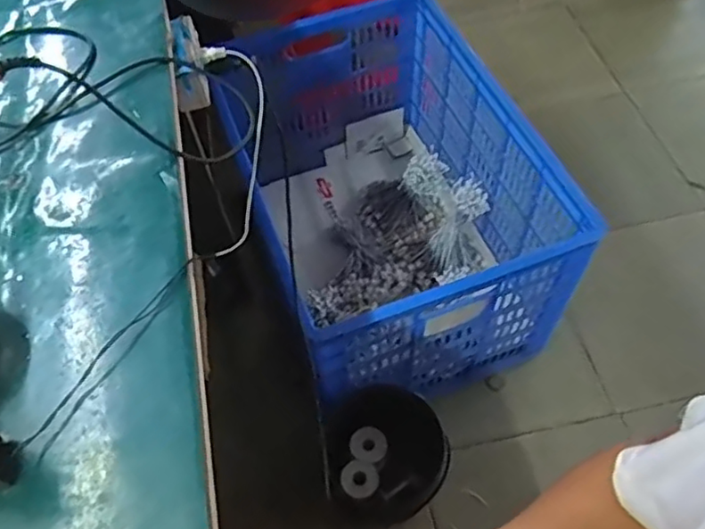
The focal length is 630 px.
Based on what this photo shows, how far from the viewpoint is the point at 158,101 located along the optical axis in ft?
2.264

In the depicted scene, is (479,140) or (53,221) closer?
(53,221)

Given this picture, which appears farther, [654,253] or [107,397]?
[654,253]

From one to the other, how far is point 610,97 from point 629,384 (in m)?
0.740

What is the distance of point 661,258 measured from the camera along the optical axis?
133.3cm

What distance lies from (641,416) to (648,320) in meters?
0.267

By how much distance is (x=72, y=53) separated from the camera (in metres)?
0.733

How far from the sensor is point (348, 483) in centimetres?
106.7

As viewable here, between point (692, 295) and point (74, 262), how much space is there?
1.195 m

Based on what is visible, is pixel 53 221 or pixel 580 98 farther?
pixel 580 98

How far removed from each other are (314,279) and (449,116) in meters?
0.437

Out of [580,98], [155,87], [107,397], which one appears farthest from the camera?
[580,98]

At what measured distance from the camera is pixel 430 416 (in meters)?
1.011

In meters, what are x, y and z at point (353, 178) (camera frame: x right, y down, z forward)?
(0.002, -0.203, 1.497)

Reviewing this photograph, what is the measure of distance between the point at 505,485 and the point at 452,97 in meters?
0.746

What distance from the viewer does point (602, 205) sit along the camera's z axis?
5.812 ft

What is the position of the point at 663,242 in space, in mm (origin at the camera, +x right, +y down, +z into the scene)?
(662, -47, 1352)

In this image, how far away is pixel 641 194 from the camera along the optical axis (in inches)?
63.15

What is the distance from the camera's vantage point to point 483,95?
3.720 ft

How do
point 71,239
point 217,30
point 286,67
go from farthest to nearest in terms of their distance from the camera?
1. point 217,30
2. point 286,67
3. point 71,239

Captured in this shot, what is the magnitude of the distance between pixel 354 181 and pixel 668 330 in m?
0.757

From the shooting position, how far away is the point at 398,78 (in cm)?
141.0

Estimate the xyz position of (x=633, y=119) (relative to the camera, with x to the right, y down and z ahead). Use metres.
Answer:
(0.697, -0.358, 1.580)
